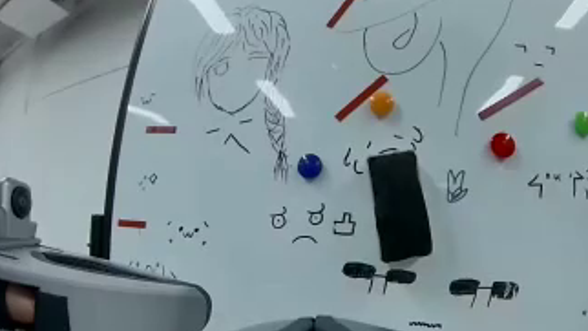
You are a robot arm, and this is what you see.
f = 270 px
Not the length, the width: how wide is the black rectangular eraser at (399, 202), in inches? 2.0 in
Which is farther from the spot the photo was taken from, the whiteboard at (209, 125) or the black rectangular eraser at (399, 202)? the whiteboard
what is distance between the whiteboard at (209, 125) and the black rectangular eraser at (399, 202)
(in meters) 0.274 m
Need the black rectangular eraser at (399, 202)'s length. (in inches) 4.3 in
